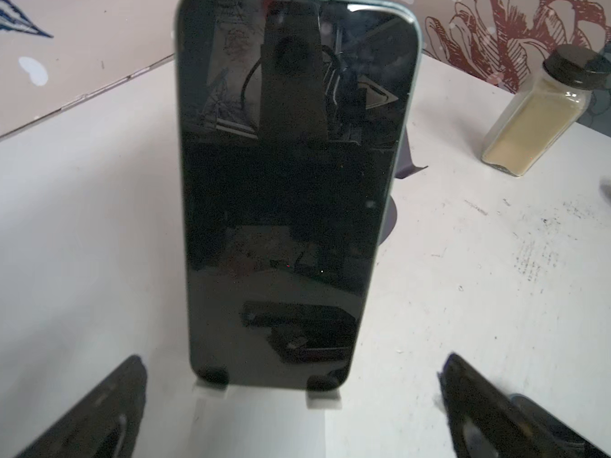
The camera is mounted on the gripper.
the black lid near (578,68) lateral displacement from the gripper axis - 22cm right
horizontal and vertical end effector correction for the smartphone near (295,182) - 0cm right and 4cm up
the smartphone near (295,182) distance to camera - 10cm
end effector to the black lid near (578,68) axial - 19cm
